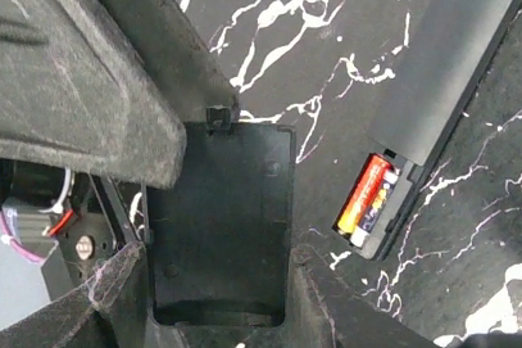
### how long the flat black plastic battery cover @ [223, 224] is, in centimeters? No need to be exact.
5 cm

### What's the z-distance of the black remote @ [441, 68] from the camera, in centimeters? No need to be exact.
27 cm

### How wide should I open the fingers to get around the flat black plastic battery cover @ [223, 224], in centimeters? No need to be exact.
4 cm

